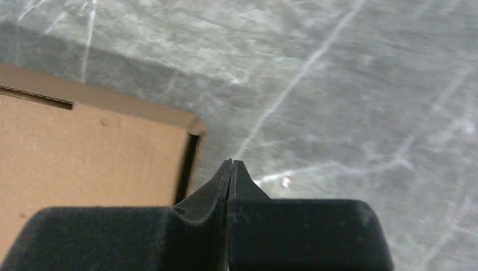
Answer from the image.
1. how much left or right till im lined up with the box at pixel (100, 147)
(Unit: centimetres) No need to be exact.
left: 10
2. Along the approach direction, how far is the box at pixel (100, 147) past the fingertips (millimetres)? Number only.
25
